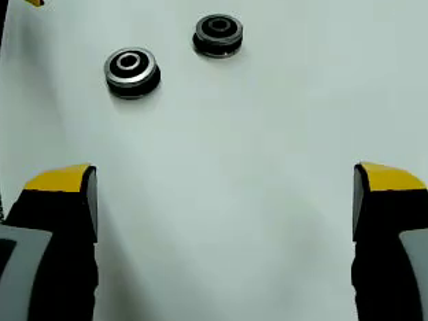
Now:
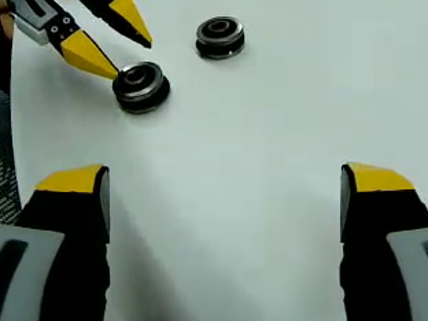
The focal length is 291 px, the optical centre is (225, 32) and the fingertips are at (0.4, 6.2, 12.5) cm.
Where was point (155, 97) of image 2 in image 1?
[146, 86]
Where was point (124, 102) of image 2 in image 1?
[113, 86]
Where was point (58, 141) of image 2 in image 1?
[42, 114]
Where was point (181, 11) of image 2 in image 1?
out of view
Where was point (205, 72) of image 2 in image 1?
[198, 68]
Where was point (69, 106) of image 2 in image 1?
[56, 77]
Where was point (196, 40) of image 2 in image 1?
[194, 34]
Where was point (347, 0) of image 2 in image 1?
[350, 21]
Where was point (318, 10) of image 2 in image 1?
[320, 25]
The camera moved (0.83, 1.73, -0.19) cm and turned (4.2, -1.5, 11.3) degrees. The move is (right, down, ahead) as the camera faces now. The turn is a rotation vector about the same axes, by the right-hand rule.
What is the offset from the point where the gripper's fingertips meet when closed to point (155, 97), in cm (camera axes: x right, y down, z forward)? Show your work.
Match in image 1: (146, 86)
Lens distortion: small
With the camera's turn undone = (146, 86) rotated by (-4.2, 1.5, -11.3) degrees = (167, 122)
Shift in y = 122 - 97 = 25 px
Pixels from centre = 122 - 32 = 90 px
Depth = (focal length * move down - pixels from centre * move ahead) / shift = (291 * 1.73 - 90 * (-0.19)) / 25 = (503.43 - (-17.1)) / 25 = 520.53 / 25 = 20.8 cm
Right of the camera ≈ -5.2 cm
Down from the camera ≈ 4.8 cm
Offset = (right, down, depth) - fingertips = (-5.2, 4.8, 20.8) - (0.4, 6.2, 12.5) = (-5.6, -1.4, 8.3) cm
Between the fingers? no
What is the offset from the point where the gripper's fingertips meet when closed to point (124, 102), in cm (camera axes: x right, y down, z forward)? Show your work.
Match in image 1: (113, 86)
Lens distortion: small
With the camera's turn undone = (113, 86) rotated by (-4.2, 1.5, -11.3) degrees = (135, 128)
Shift in y = 128 - 102 = 26 px
Pixels from centre = 128 - 32 = 96 px
Depth = (focal length * move down - pixels from centre * move ahead) / shift = (291 * 1.73 - 96 * (-0.19)) / 26 = (503.43 - (-18.24)) / 26 = 521.67 / 26 = 20.1 cm
Right of the camera ≈ -7.4 cm
Down from the camera ≈ 5.1 cm
Offset = (right, down, depth) - fingertips = (-7.4, 5.1, 20.1) - (0.4, 6.2, 12.5) = (-7.8, -1.1, 7.6) cm
Between the fingers? no
